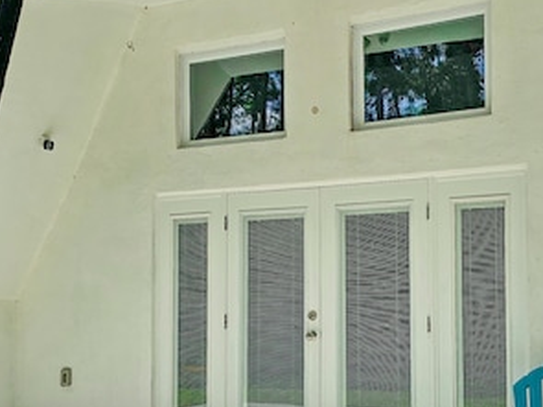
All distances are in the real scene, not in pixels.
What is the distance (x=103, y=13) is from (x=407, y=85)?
274 cm

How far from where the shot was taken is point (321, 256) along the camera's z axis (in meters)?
6.31

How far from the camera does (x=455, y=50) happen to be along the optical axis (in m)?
5.84

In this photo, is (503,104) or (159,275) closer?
(503,104)

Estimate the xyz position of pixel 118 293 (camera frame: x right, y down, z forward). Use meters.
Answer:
(-1.36, 0.81, 7.34)

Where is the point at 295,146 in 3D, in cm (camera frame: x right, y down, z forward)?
(20, -46, 642)

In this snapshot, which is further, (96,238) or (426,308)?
(96,238)

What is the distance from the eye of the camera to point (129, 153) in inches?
290

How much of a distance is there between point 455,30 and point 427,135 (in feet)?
2.72

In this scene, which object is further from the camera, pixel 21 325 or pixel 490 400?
pixel 21 325

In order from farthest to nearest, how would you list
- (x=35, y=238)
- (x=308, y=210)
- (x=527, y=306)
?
1. (x=35, y=238)
2. (x=308, y=210)
3. (x=527, y=306)

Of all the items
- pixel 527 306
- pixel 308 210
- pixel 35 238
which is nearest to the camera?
pixel 527 306

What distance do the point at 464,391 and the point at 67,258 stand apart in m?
3.99

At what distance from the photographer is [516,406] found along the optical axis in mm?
4892

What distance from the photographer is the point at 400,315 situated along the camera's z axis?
5.92 metres

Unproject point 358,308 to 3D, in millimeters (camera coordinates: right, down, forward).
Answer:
(681, 821, 6144)

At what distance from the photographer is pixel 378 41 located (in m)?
6.20

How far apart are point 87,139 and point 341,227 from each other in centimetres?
273

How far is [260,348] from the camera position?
663cm

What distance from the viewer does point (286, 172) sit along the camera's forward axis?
6.46 m

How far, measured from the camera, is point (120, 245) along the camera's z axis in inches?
289

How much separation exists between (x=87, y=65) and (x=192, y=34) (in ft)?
3.17

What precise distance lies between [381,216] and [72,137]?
307 cm
